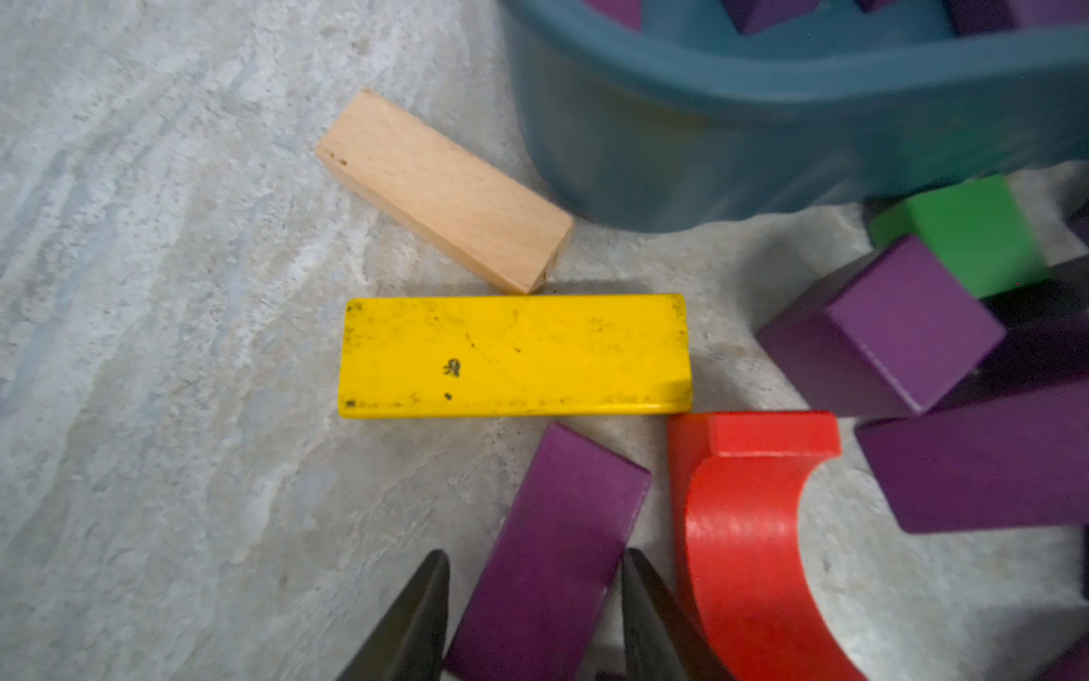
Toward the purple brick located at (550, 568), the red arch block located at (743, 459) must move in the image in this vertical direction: down.
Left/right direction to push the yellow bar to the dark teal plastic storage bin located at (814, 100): right.
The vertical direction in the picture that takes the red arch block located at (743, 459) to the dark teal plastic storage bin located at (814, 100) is up.
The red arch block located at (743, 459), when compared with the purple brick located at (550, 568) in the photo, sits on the right.
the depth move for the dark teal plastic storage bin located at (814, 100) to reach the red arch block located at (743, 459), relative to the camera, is farther
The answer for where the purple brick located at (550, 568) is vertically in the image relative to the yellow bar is down.
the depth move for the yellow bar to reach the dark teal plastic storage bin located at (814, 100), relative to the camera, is closer
